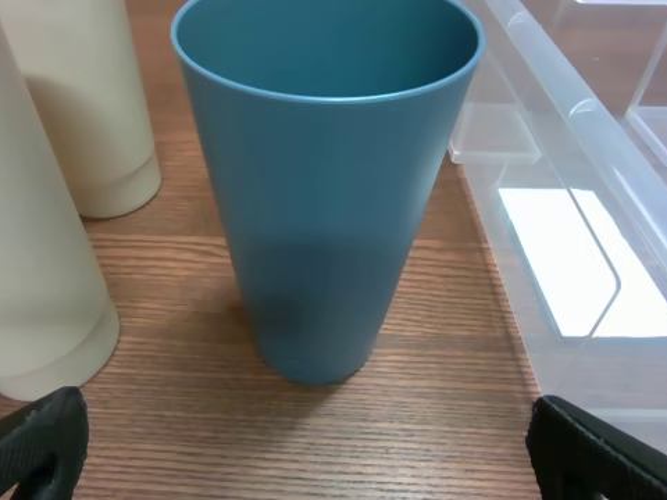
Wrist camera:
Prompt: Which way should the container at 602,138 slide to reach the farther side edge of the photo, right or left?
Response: left

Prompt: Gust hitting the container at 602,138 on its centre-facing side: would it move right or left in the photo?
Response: right

